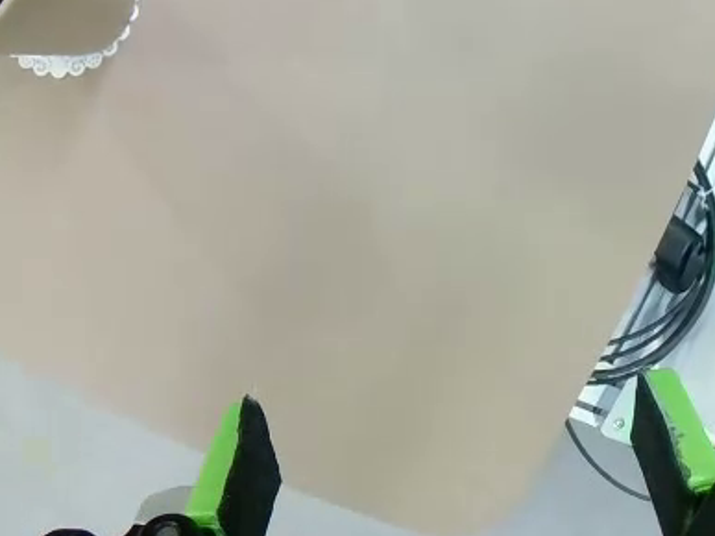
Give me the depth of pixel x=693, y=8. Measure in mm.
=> 360
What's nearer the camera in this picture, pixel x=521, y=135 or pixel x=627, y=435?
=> pixel x=521, y=135
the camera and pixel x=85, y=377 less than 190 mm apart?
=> No.
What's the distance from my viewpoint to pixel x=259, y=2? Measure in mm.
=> 354
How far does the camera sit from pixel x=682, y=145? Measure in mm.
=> 381
